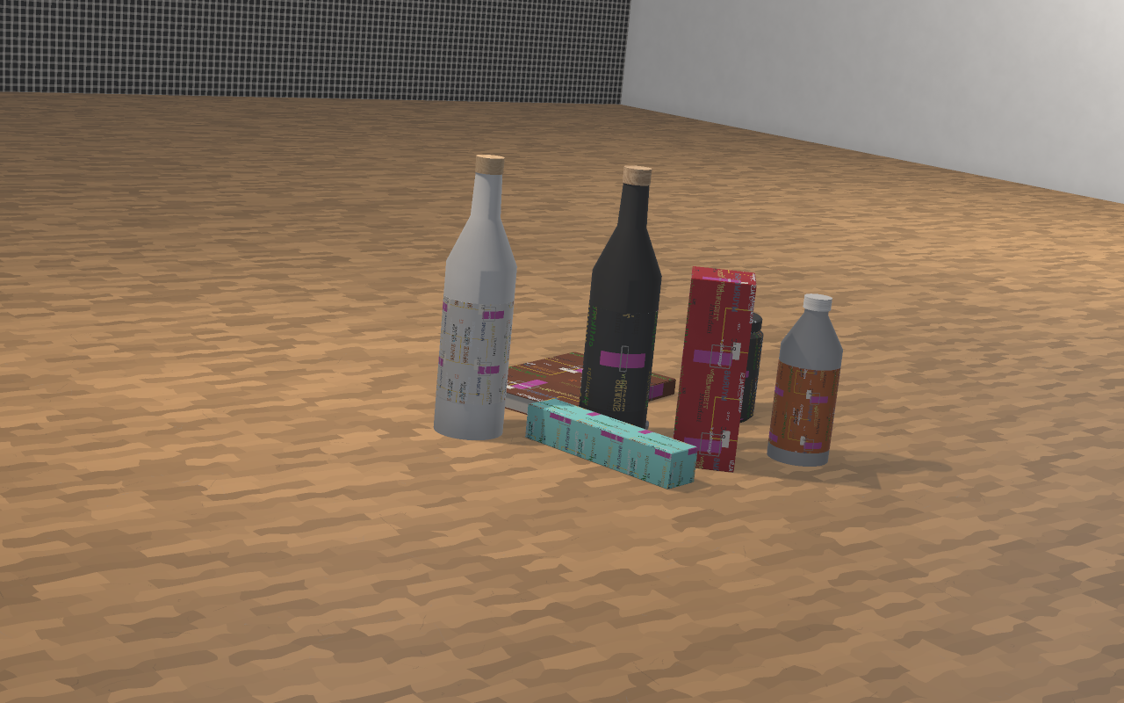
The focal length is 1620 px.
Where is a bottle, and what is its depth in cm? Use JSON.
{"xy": [623, 312], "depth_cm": 173.5}
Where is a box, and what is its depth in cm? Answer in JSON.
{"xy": [612, 443], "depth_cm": 168.8}
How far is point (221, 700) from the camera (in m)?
1.110
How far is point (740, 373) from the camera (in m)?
1.694
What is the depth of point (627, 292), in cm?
173.0
